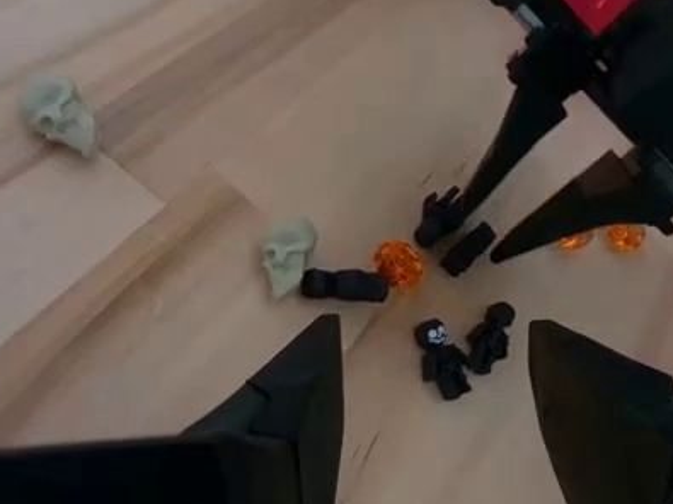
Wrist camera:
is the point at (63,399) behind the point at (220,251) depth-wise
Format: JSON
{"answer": false}

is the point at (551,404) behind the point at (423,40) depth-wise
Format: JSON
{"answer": false}

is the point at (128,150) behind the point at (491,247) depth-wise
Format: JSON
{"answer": false}

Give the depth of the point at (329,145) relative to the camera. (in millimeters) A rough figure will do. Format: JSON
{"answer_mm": 263}

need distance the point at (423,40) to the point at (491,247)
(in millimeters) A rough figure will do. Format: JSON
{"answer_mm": 125}

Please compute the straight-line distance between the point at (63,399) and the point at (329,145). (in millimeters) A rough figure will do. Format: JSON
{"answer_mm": 148}

